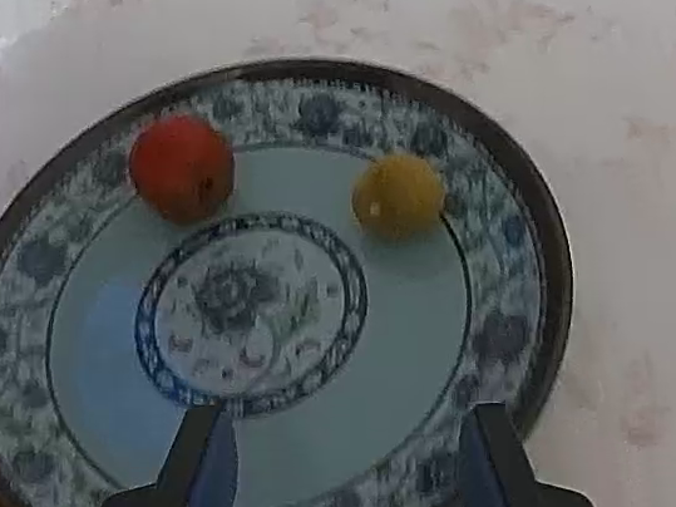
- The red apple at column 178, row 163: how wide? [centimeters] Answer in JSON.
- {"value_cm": 3}
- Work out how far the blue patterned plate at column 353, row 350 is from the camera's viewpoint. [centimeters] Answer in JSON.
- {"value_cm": 20}
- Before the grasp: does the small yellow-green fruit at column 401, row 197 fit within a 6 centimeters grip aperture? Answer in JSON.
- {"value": true}
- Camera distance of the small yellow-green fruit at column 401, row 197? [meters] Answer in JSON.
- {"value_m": 0.21}
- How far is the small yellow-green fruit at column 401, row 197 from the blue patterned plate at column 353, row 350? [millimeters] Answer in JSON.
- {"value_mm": 43}
